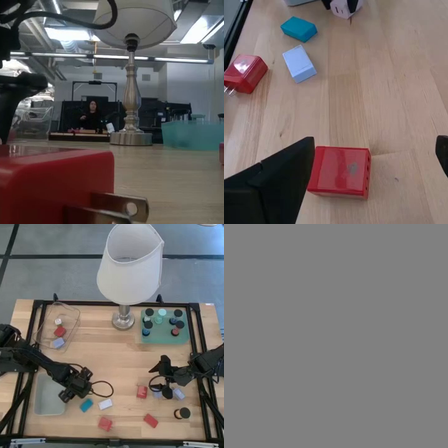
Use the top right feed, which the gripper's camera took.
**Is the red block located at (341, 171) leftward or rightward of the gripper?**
Going by the photo, left.

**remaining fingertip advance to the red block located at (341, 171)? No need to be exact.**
6 cm more.

